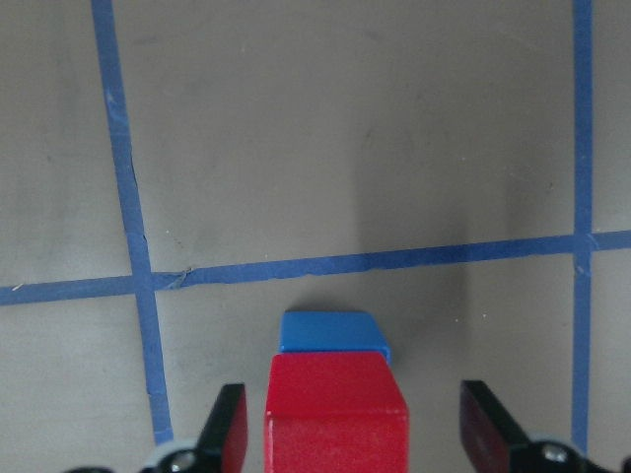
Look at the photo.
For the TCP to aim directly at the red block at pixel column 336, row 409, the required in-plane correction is 0.2 inches left and 0.0 inches down.
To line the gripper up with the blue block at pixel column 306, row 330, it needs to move 0.7 inches left.
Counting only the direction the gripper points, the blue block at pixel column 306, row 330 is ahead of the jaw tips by 2.4 inches.
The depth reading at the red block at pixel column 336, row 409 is 6.1 inches.
